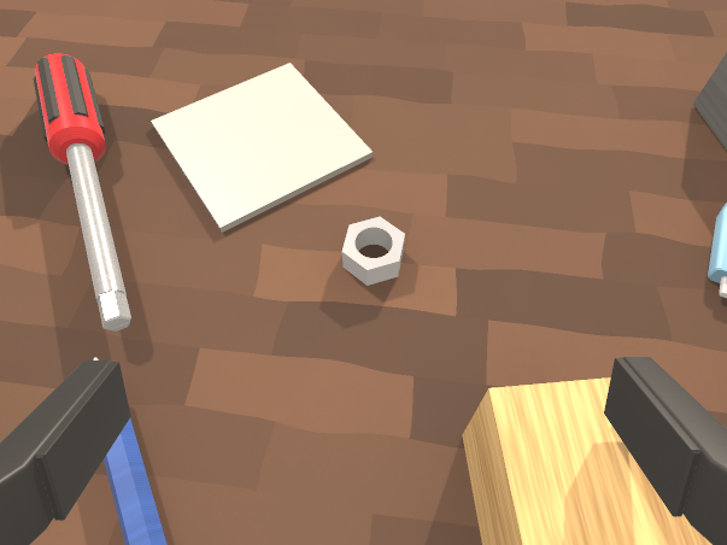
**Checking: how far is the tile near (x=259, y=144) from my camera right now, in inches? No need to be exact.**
8

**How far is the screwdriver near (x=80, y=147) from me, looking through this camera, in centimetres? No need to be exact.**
19

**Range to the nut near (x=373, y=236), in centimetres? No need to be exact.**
18

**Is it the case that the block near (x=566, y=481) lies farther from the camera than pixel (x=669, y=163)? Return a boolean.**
false

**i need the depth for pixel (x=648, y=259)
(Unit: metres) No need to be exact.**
0.18

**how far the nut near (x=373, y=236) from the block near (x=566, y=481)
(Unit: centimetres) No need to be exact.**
10

